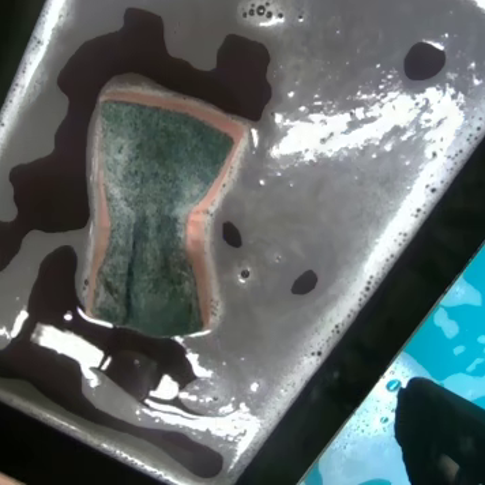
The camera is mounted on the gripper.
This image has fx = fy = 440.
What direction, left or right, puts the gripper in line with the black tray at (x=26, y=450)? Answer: left
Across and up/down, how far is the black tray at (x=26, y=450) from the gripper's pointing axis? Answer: left 7.3 cm, then down 10.4 cm
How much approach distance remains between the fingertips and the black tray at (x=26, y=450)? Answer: about 6.9 cm
